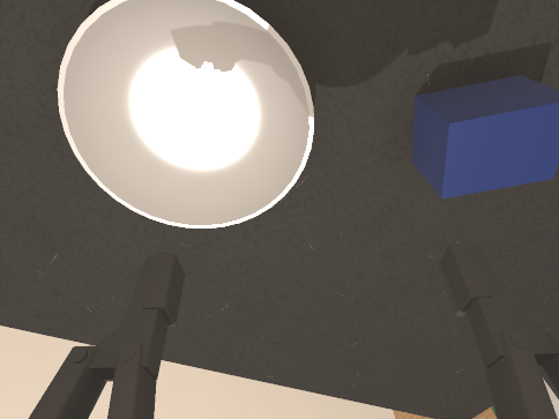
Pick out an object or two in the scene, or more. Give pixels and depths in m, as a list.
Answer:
- block (490,135): 0.205 m
- bowl (186,106): 0.233 m

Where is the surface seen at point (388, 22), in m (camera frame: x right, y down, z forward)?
(0.067, -0.114, 0.215)

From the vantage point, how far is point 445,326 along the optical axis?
1.288 feet

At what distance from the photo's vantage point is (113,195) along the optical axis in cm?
23.5

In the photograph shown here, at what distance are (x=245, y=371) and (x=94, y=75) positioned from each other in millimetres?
353

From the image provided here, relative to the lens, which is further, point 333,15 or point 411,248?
point 411,248

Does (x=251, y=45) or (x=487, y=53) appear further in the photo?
(x=487, y=53)

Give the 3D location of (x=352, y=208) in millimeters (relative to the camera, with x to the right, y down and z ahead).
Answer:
(61, -1, 293)

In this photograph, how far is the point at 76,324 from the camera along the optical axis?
1.164 ft

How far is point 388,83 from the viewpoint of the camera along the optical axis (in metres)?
0.236

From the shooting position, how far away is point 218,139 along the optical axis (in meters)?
0.247

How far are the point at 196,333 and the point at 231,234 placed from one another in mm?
140

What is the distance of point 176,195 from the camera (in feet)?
0.843

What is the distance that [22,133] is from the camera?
24.0cm

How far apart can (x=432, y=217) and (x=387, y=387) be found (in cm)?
27.6

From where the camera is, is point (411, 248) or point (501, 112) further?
point (411, 248)

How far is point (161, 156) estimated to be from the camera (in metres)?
0.251

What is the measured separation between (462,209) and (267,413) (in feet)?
1.489
